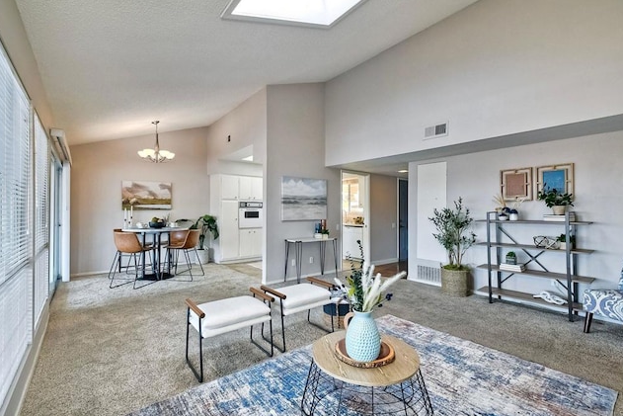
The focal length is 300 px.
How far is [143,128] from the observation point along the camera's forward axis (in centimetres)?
606

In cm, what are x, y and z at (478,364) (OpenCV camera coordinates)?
(138, 129, 247)

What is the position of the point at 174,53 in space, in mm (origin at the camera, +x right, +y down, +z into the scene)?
(-1496, -1679, 3249)

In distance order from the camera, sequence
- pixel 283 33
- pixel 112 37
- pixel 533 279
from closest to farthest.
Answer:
pixel 112 37 < pixel 283 33 < pixel 533 279

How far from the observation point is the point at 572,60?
10.3ft

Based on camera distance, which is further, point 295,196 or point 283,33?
point 295,196

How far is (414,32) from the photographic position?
4465 mm

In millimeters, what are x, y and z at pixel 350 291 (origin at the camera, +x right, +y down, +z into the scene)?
(231, 502, 1788)

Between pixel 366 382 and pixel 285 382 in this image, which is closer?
pixel 366 382

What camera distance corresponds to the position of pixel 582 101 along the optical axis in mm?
3052

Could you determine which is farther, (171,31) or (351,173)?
(351,173)

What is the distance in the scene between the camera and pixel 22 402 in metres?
2.04

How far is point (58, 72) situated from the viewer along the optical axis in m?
3.04

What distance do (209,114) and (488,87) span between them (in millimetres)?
5077

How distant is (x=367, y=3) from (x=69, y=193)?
19.4 ft

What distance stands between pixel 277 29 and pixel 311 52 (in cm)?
103

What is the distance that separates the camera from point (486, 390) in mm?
2101

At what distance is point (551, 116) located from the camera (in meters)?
3.25

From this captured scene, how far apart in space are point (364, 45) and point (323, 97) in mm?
1637

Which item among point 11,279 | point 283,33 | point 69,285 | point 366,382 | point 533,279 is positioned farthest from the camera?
point 69,285

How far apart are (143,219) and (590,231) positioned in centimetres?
782

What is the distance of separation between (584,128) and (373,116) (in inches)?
108

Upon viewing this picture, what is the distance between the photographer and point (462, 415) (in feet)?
6.09
